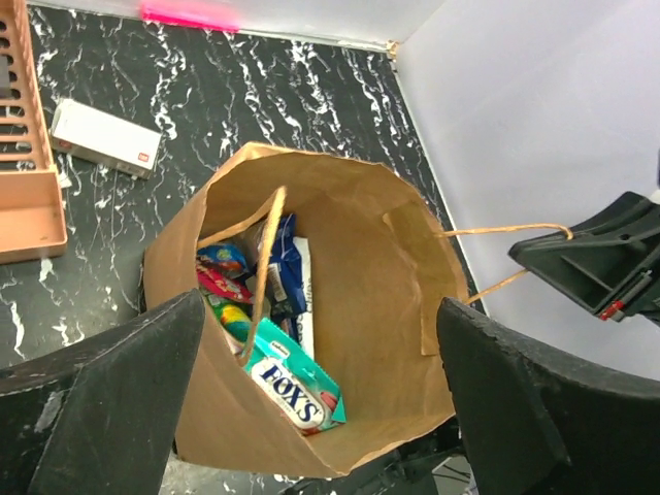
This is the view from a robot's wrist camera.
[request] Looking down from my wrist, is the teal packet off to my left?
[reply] Yes.
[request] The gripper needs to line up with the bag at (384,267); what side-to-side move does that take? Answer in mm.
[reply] Right: 64 millimeters.
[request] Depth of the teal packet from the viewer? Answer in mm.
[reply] 398 millimeters.
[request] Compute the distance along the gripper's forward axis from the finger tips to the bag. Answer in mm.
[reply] 176 millimeters.
